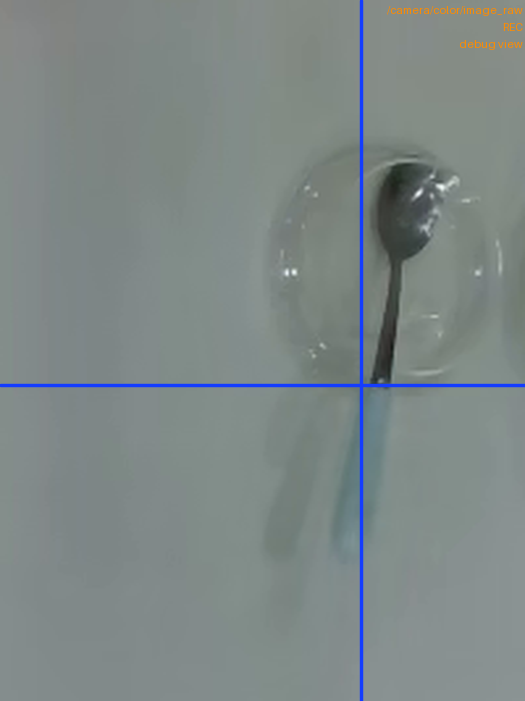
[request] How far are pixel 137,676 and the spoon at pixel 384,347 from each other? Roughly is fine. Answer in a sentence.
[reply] The straight-line distance between pixel 137,676 and the spoon at pixel 384,347 is 14 centimeters.
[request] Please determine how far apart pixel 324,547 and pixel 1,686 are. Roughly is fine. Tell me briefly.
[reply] Going straight from pixel 324,547 to pixel 1,686 covers 12 centimeters.
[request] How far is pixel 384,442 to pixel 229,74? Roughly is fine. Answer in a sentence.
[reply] The actual distance between pixel 384,442 and pixel 229,74 is close to 14 centimeters.
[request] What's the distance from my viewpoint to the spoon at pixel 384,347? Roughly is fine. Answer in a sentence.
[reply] From where the picture was taken, the spoon at pixel 384,347 is about 55 centimeters away.
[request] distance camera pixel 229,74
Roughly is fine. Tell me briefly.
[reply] The range from the camera to pixel 229,74 is 52 centimeters.
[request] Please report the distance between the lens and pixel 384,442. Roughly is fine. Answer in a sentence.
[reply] The distance from the camera to pixel 384,442 comes out to 55 centimeters.
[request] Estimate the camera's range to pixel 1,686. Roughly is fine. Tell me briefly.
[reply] The photo places pixel 1,686 at a depth of 48 centimeters.
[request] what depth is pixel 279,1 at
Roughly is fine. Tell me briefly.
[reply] The camera is separated from pixel 279,1 by 53 centimeters.
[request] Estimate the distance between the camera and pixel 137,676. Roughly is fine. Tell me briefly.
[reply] Pixel 137,676 is at a depth of 50 centimeters.
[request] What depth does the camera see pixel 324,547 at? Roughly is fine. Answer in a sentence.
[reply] From the viewpoint of this photo, pixel 324,547 is 54 centimeters away.
